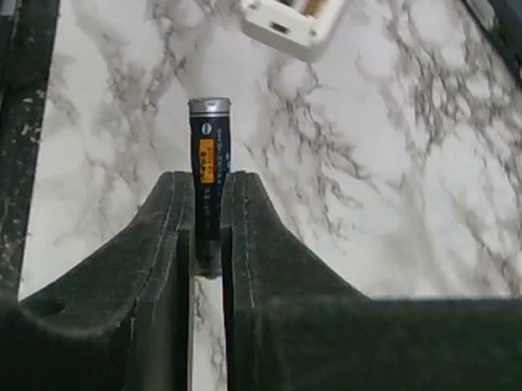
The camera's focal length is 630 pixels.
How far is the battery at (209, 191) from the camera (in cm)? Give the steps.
Physical size ≈ 4.0 cm
Edges: (209, 98), (209, 276)
Size in the image = 276 - 98 = 178 px
Depth = focal length × physical size / size in the image = 630 × 4.0 / 178 = 14.2 cm
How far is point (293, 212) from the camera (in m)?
0.418
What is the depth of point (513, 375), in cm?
3.2
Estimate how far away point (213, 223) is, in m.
0.140
